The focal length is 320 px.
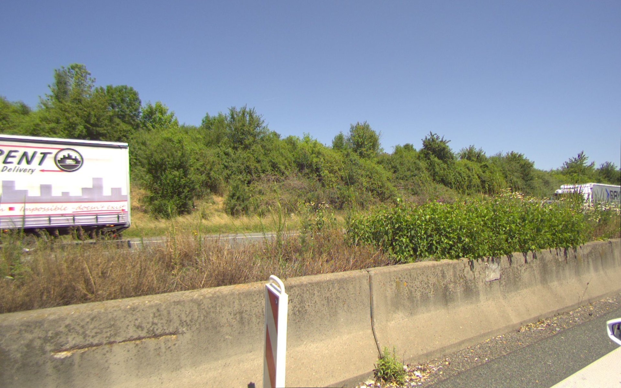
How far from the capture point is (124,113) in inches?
1209

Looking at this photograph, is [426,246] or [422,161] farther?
[422,161]

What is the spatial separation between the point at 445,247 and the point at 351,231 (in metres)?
1.13

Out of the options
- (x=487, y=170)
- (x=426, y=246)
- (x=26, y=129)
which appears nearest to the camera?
(x=426, y=246)

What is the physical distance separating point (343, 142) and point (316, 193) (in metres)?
12.4

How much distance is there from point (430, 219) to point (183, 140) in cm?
2419

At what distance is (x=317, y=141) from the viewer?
3382 cm

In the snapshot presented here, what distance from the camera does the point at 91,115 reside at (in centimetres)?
2203

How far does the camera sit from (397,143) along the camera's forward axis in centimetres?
4169

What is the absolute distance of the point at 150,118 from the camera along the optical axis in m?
32.4

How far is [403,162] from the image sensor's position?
1521 inches

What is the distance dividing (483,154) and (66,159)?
5112 centimetres

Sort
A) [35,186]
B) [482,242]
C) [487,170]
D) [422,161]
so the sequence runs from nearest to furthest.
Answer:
[482,242], [35,186], [422,161], [487,170]

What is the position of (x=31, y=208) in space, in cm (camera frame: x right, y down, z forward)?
(-923, 36, 1044)

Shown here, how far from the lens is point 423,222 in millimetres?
3921

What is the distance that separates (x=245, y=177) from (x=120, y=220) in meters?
16.2

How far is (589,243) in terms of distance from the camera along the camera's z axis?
5340 mm

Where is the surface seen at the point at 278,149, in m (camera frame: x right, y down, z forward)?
(-3.31, -4.29, 30.60)

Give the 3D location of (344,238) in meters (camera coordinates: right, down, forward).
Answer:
(0.42, 0.54, 4.23)

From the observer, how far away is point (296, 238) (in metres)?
3.53

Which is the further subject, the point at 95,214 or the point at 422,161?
the point at 422,161

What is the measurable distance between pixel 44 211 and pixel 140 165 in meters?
3.24

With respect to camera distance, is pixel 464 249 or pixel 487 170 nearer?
pixel 464 249
